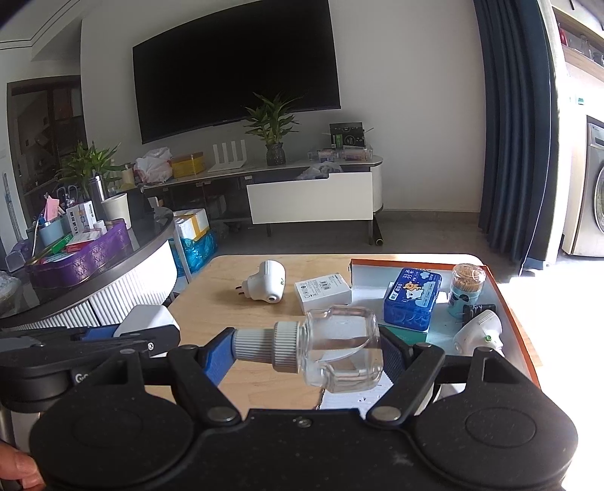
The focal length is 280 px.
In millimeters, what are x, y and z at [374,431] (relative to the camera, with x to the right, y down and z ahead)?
(15, 35, 51)

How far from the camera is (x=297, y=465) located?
0.04 meters

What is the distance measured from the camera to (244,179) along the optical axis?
4.526ft

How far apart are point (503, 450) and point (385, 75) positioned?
5.569ft

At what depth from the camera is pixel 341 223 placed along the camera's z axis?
68.09 inches

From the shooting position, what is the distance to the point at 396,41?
3.740 feet

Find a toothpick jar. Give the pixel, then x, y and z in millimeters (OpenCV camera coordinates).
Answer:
(466, 288), at (215, 31, 326)

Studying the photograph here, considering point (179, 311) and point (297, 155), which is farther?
point (297, 155)

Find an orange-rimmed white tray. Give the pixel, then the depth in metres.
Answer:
(501,301), 0.307 metres

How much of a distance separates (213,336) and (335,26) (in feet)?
5.51

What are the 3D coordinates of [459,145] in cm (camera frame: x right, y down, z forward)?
(91.5, -69.9, 136.4)

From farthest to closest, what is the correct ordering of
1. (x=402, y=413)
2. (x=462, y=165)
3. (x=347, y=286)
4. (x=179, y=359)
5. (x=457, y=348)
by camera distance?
1. (x=462, y=165)
2. (x=347, y=286)
3. (x=457, y=348)
4. (x=179, y=359)
5. (x=402, y=413)

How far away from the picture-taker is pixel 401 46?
115.1 centimetres

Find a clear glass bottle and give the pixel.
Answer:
[340, 350]

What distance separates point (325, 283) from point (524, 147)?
3.879 feet

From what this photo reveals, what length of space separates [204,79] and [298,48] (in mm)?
591

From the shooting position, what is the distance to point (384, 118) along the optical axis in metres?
1.40

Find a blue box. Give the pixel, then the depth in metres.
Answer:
(414, 295), 0.313 metres

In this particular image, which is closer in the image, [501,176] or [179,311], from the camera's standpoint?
[179,311]

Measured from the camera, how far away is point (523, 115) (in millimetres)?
826

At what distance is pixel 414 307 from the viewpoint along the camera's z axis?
0.30 metres
